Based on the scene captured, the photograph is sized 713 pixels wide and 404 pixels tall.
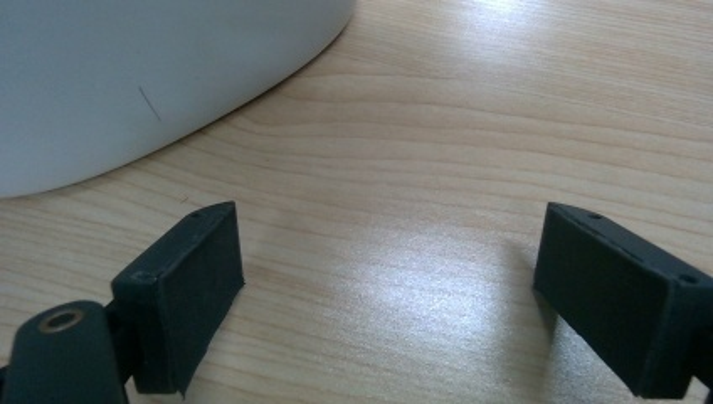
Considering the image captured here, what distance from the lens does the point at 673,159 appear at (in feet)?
0.388

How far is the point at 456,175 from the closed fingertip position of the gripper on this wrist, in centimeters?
2.7

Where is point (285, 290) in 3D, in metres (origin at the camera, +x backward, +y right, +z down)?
(-0.099, -0.019, 0.024)

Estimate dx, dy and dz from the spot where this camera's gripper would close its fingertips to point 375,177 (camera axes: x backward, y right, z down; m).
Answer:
(-0.003, -0.003, -0.014)

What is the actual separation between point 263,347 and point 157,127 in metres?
0.071

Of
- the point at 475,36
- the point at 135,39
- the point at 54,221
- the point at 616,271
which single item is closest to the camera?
the point at 616,271

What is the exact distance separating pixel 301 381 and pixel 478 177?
7.8cm

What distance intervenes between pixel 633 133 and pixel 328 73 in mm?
108

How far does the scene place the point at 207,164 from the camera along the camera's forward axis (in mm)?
118

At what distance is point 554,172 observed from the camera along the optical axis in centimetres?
11.6

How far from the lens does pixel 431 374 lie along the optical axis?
9.0 cm

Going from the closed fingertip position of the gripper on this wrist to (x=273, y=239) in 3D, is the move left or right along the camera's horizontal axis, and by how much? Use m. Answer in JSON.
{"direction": "left", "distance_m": 0.033}

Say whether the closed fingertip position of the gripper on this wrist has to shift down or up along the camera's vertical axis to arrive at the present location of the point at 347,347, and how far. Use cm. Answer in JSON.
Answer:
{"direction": "down", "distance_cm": 3.0}

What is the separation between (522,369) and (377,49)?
11.8cm

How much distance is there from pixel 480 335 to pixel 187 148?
10.6cm

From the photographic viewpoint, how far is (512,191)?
11.3cm

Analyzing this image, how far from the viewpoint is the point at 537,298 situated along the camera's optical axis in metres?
0.098

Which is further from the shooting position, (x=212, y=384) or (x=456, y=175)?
(x=456, y=175)

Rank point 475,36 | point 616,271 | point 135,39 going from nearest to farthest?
point 616,271
point 135,39
point 475,36

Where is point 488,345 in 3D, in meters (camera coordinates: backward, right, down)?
(-0.093, 0.034, 0.037)

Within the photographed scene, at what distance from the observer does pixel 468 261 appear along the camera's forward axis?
0.103 metres

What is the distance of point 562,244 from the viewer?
0.079 meters

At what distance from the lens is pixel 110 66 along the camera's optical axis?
0.291 ft

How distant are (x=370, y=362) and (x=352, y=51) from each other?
11.1 cm

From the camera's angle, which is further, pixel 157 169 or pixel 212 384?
pixel 157 169

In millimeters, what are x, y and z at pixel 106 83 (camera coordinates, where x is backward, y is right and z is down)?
(-91, -63, -30)

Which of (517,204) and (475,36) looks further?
(475,36)
